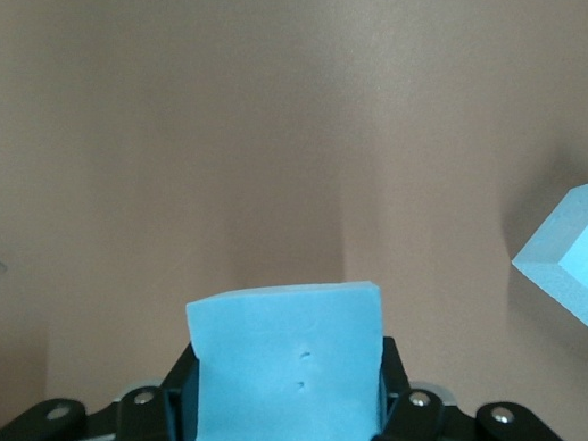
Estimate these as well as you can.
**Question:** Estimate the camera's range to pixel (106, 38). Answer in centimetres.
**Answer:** 29.8 cm.

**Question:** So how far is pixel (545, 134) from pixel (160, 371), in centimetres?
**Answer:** 27.9 cm.

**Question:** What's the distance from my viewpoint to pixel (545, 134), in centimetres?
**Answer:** 26.3 cm.

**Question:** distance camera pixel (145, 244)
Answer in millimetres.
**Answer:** 283 mm.

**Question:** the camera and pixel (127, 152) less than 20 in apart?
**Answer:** Yes.

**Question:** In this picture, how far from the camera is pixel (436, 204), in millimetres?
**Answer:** 267 mm.

